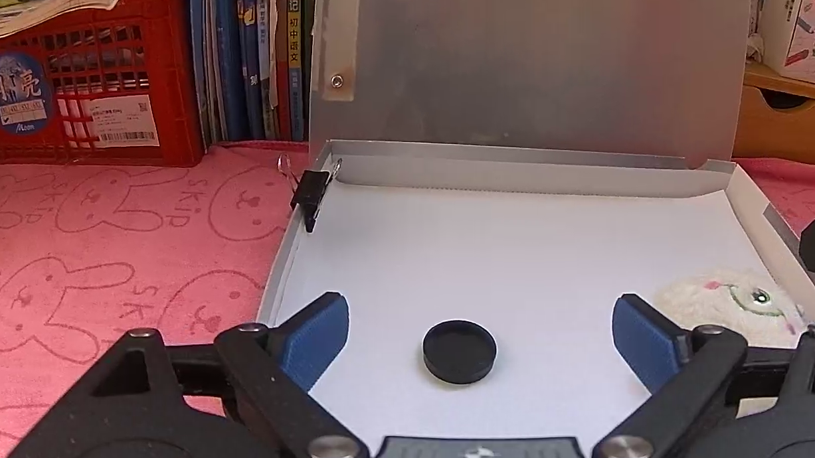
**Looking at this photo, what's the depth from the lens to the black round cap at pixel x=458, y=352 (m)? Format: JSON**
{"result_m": 0.214}

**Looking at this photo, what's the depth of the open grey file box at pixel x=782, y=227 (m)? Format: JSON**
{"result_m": 0.283}

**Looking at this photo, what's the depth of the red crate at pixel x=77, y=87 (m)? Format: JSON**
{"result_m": 0.282}

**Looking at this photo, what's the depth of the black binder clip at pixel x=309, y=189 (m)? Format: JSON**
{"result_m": 0.260}

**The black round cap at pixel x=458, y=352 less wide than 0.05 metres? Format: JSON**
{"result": true}

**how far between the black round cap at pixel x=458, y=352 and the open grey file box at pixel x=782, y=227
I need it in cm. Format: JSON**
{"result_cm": 22.4}

